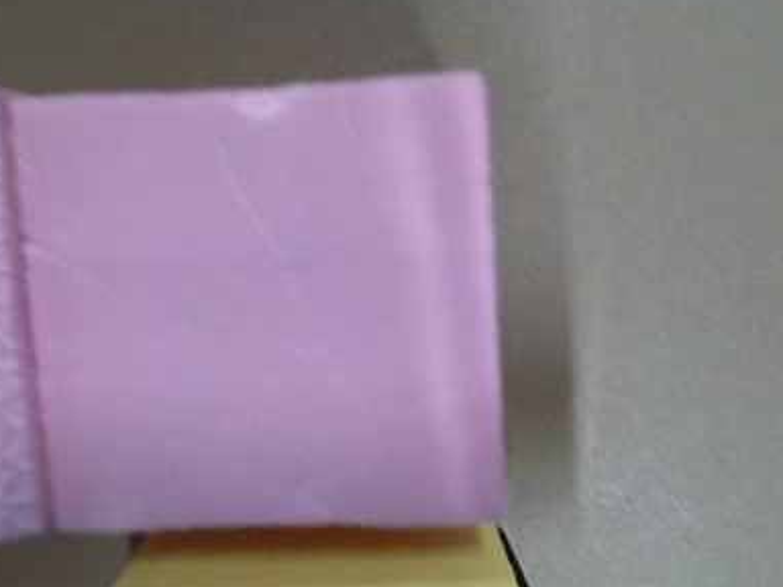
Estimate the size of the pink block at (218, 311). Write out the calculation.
True size: about 6.1 cm
Endpoints: (33, 322), (493, 296)
Size in the image = sqrt((493 - 33)^2 + (322 - 296)^2) = 461 px
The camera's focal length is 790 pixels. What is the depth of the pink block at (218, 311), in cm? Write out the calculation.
Distance from the camera = focal length * true size / size in the image = 790 * 6.1 / 461 = 10.5 cm
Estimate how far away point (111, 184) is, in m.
0.103
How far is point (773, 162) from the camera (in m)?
0.157
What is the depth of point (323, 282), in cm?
10.3
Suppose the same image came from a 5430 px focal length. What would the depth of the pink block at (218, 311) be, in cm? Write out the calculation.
Distance from the camera = focal length * true size / size in the image = 5430 * 6.1 / 461 = 71.9 cm
